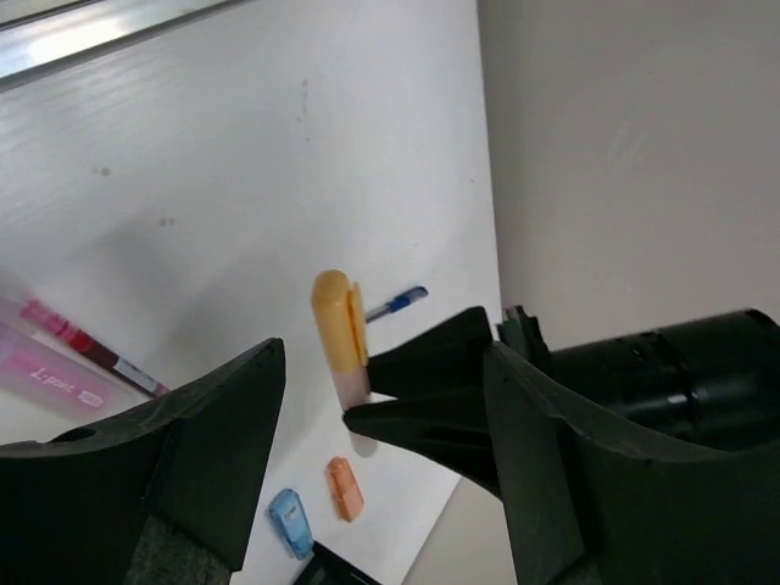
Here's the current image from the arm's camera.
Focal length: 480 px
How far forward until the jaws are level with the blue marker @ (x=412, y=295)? 23.1 centimetres more.
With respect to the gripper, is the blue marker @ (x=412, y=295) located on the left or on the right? Hmm, right.
